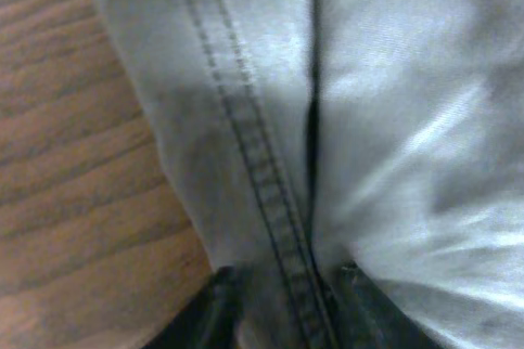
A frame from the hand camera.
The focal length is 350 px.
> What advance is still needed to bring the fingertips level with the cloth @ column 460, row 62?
5.3cm
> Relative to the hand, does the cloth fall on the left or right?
right
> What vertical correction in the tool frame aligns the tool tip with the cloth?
up 4.9cm
